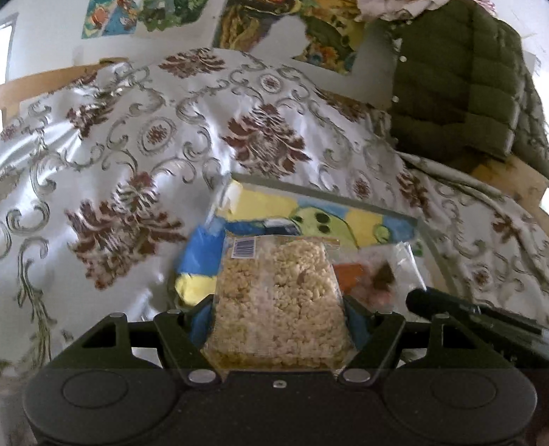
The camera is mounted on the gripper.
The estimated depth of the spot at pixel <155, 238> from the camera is 11.2 inches.
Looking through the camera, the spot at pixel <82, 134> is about 14.1 inches away.
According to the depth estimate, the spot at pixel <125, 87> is 18.3 inches from the camera.
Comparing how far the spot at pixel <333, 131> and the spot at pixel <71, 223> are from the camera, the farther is the spot at pixel <333, 131>.
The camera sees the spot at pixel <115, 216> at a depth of 12.0 inches.
